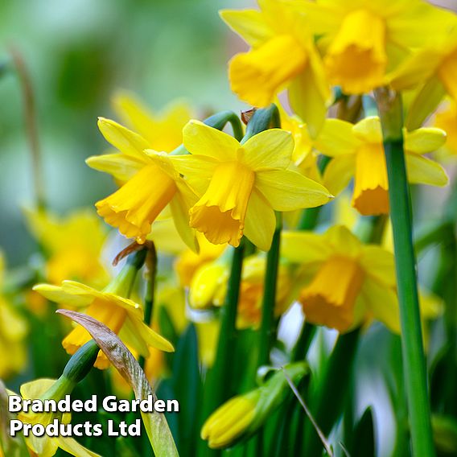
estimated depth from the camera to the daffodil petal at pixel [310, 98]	37.4 cm
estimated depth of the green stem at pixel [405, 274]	33.2 cm
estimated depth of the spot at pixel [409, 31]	36.7 cm
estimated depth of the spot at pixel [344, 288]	39.6 cm
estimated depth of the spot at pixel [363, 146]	37.9 cm
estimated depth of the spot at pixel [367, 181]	36.6 cm
